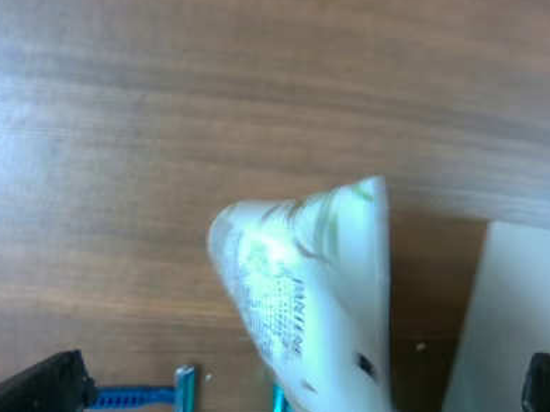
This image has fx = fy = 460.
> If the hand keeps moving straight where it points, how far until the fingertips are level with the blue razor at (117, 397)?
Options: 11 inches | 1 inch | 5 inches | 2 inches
5 inches
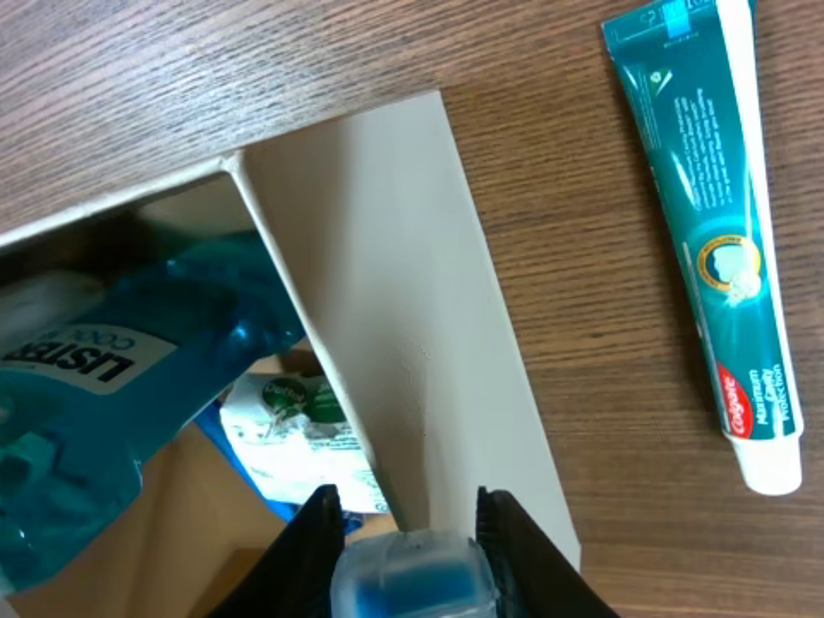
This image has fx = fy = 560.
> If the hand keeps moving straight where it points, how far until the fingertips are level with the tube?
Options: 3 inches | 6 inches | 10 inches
3 inches
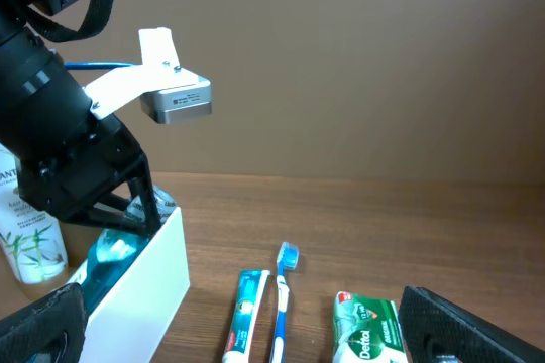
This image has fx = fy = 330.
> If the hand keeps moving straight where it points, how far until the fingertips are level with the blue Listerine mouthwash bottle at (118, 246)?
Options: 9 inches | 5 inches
5 inches
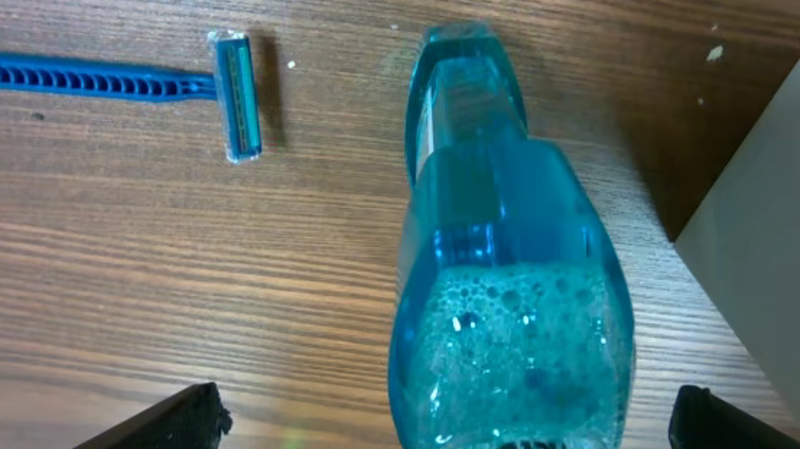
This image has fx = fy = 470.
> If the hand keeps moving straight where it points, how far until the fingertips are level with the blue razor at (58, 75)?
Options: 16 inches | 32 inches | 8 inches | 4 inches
4 inches
